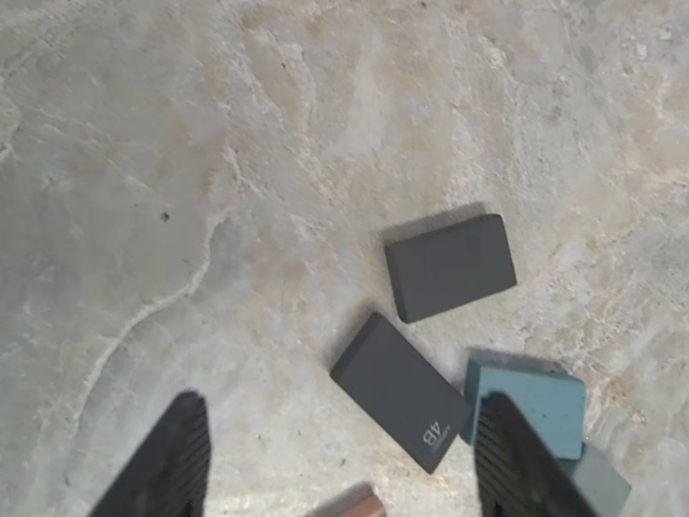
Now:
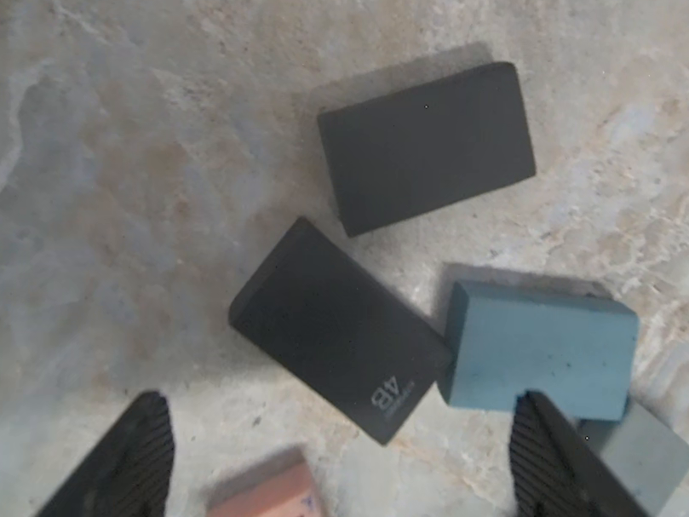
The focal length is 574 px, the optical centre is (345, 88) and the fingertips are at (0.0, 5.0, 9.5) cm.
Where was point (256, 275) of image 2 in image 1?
[348, 351]
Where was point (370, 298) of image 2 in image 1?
[418, 369]
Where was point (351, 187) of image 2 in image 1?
[404, 292]
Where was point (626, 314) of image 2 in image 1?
[577, 382]
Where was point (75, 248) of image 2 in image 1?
[236, 331]
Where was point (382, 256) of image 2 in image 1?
[423, 341]
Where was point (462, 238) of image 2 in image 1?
[471, 329]
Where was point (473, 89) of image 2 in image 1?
[476, 230]
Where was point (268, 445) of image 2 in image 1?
[350, 481]
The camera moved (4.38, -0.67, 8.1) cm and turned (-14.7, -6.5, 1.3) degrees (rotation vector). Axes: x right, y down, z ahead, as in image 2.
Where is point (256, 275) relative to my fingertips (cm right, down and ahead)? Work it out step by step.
In image 1: (348, 351)
Lens distortion: small
Without the rotation = (348, 351) rotated by (14.7, 6.5, -1.3) degrees = (415, 189)
Parallax in x = 415 - 256 = 159 px
Pixels from centre = 415 - 345 = 70 px
Depth = (focal length * move right - pixels from centre * move ahead) / parallax = (574 * 4.38 - 70 * 8.1) / 159 = (2514.12 - 567) / 159 = 1947.12 / 159 = 12.2 cm
Right of the camera: about -1.9 cm
Down from the camera: about 3.7 cm
Offset = (right, down, depth) - fingertips = (-1.9, 3.7, 12.2) - (0.0, 5.0, 9.5) = (-1.9, -1.3, 2.7) cm
Between the fingers? no
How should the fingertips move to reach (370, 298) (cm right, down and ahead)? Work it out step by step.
In image 1: (418, 369)
Lens distortion: small
Without the rotation = (418, 369) rotated by (14.7, 6.5, -1.3) degrees = (481, 205)
Parallax in x = 481 - 370 = 111 px
Pixels from centre = 481 - 345 = 136 px
Depth = (focal length * move right - pixels from centre * move ahead) / parallax = (574 * 4.38 - 136 * 8.1) / 111 = (2514.12 - 1101.6) / 111 = 1412.52 / 111 = 12.7 cm
Right of the camera: about 0.5 cm
Down from the camera: about 4.3 cm
Offset = (right, down, depth) - fingertips = (0.5, 4.3, 12.7) - (0.0, 5.0, 9.5) = (0.5, -0.7, 3.2) cm
Between the fingers? no
